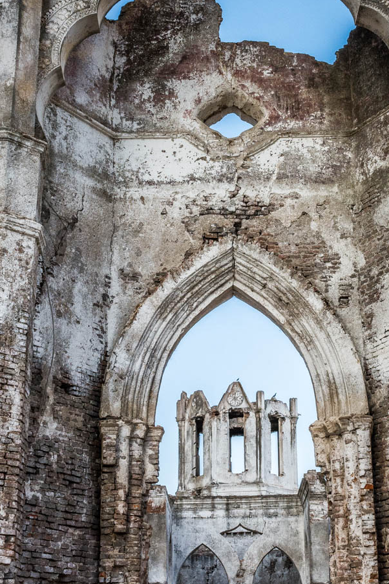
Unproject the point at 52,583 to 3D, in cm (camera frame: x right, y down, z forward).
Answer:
(-143, 294, 1142)

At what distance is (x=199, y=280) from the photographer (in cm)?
1318

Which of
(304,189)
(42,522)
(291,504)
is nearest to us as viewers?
(42,522)

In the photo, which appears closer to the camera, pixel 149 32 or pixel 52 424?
pixel 52 424

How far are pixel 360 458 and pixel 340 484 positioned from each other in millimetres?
407

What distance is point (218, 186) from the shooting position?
44.9 feet

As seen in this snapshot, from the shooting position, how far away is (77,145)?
13333mm

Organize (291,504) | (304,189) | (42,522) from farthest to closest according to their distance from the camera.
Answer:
(291,504), (304,189), (42,522)

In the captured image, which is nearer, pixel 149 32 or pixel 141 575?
pixel 141 575

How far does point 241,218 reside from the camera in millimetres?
13505

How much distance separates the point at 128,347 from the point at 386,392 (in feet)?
9.77

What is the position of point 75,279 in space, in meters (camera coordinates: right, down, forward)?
(-1.38, -0.15, 12.71)

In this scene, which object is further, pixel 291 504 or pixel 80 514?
pixel 291 504

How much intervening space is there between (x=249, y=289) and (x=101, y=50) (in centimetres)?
376

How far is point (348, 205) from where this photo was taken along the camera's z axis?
531 inches

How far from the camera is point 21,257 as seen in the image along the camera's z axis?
35.8 ft

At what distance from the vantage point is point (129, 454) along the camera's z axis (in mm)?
12287

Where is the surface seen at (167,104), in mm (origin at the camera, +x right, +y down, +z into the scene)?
(-355, -2460, 14211)

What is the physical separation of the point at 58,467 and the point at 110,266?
8.59 feet

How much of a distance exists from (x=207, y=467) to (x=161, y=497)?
10.7 meters

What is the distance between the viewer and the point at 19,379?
419 inches

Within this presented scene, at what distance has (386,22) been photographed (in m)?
12.3

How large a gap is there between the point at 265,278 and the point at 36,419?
130 inches
